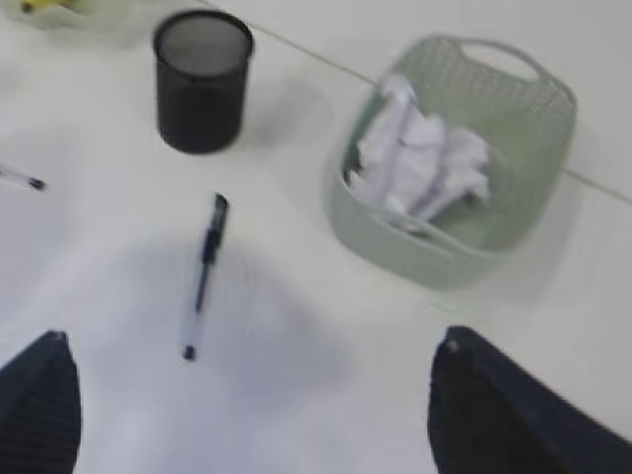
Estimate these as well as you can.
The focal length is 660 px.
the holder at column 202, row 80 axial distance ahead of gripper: 40.9 cm
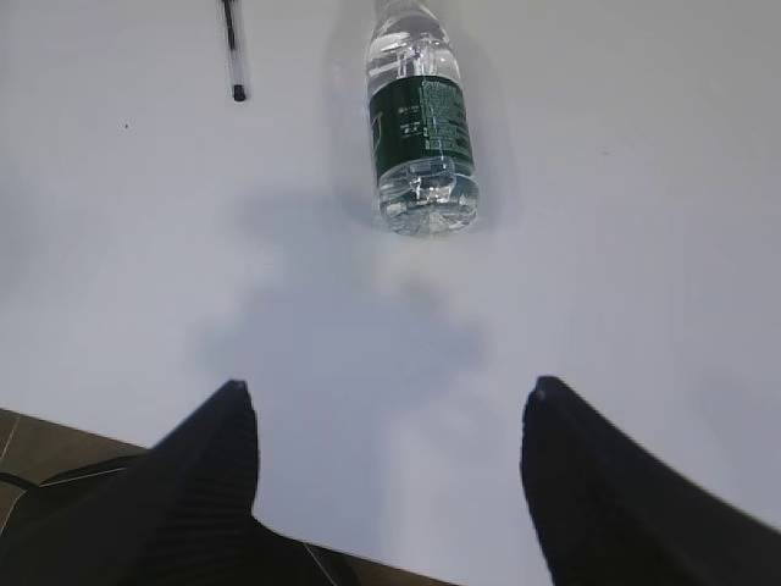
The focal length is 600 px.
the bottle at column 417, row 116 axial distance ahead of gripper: 24.8 cm
